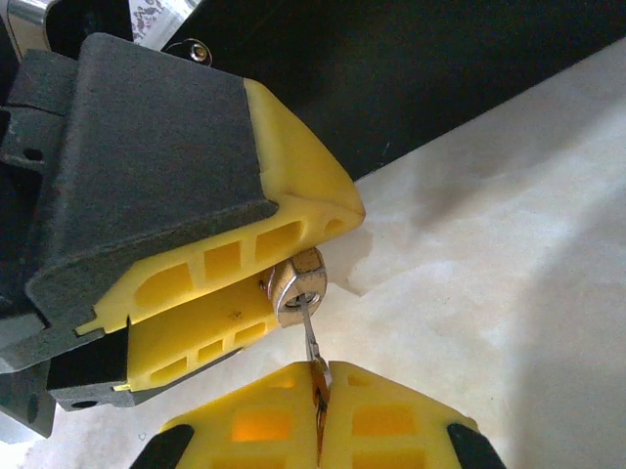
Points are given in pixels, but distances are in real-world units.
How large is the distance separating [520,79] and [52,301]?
13.8 centimetres

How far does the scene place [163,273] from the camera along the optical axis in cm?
6.8

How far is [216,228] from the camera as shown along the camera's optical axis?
0.203 feet

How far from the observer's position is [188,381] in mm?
178

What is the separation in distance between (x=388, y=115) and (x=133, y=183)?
0.345 ft

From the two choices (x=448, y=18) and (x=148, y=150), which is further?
(x=448, y=18)

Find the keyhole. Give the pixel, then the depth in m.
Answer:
(307,299), 0.102 m

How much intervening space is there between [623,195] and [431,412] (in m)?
0.07

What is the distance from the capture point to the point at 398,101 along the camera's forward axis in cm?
13.6

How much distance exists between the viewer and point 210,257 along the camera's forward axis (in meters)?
0.07

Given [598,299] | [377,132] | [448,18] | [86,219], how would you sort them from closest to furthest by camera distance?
[86,219], [598,299], [448,18], [377,132]

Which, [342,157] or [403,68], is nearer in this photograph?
[403,68]

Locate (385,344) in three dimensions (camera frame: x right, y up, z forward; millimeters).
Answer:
(22, -32, 115)

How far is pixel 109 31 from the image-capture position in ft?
0.42

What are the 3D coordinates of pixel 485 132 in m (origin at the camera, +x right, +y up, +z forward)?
(0.057, 0.035, 0.127)

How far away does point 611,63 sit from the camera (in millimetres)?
108

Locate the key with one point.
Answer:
(310, 339)

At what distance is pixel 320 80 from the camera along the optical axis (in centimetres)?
13.4
